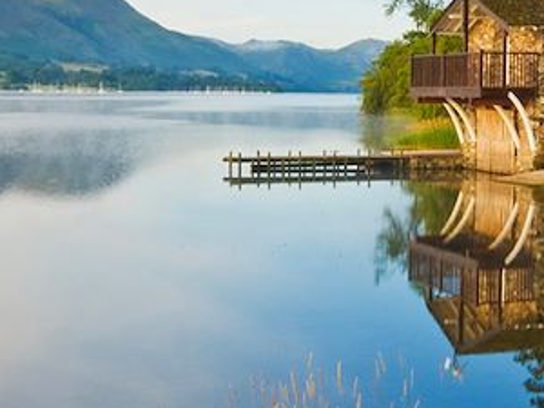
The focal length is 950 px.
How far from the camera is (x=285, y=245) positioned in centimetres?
2863

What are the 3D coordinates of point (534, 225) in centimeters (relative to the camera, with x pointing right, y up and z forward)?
(785, -66, 2768)

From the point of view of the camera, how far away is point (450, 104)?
44.7 meters

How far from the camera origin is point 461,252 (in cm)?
2557

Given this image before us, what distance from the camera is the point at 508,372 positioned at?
14.3 m

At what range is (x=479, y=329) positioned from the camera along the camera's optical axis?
17410 mm

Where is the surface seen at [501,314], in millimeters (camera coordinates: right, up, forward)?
(4562, -2204, 18437)

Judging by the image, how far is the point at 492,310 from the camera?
18.9 metres

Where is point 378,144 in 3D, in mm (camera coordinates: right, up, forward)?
(7130, 3982, 62837)

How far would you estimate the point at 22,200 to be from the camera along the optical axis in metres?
40.2

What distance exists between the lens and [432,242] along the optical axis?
2790 cm

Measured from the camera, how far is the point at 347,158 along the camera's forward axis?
1870 inches

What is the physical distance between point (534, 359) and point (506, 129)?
1040 inches
